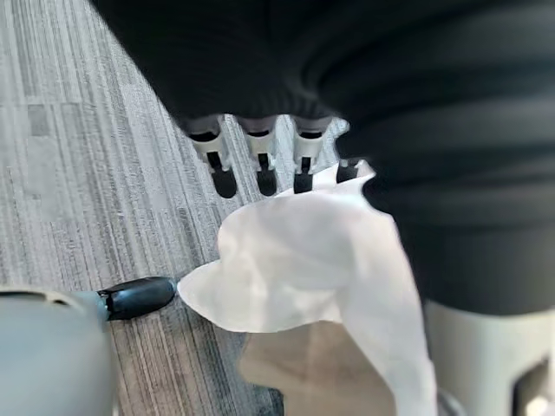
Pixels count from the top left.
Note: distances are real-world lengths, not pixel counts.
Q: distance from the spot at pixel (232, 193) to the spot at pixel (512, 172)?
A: 14.5 cm
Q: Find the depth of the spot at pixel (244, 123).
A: 12.7 cm
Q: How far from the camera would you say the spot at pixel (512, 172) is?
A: 5.1 cm
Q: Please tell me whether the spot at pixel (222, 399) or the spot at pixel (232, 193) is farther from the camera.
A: the spot at pixel (222, 399)
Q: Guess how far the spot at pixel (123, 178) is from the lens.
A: 51.8 cm
